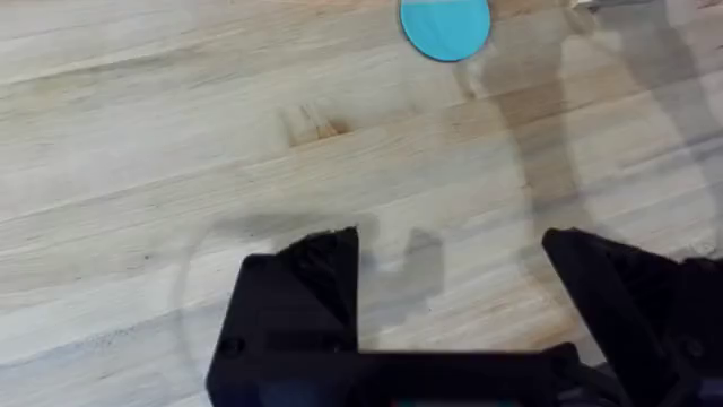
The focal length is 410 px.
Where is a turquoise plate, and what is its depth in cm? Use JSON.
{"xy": [445, 26], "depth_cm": 50.7}
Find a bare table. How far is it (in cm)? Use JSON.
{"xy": [170, 147], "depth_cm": 44.9}
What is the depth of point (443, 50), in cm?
50.3
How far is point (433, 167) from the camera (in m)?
0.495
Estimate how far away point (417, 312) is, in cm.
47.9
